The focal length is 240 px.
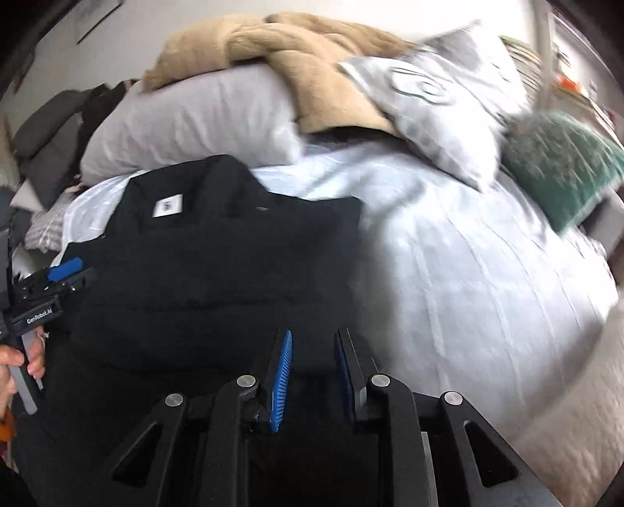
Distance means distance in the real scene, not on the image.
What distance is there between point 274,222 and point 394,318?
15.8cm

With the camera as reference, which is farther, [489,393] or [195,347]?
[195,347]

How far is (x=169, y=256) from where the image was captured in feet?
0.796

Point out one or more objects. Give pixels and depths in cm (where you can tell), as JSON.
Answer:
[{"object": "green cushion", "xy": [562, 164]}, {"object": "patterned grey pillow", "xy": [440, 93], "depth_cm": 33.8}]

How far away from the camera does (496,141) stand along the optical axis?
0.397 m

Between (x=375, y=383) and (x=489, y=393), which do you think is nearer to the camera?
(x=375, y=383)

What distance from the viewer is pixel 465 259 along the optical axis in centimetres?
22.0

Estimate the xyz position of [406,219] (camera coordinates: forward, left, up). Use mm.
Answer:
(276, -116, 58)

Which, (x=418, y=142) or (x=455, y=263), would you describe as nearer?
(x=455, y=263)

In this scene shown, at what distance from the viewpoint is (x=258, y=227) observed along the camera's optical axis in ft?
0.846

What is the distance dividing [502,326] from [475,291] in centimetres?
4.5

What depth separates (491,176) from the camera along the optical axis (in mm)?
361

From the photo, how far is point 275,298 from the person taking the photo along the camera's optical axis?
8.05 inches

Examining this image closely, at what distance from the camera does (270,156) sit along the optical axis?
41.9 centimetres

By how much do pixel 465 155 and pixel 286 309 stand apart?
408 millimetres

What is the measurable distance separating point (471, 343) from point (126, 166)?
821 millimetres

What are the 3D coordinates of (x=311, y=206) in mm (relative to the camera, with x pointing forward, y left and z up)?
(280, 0, 71)

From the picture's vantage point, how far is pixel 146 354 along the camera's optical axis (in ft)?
0.560
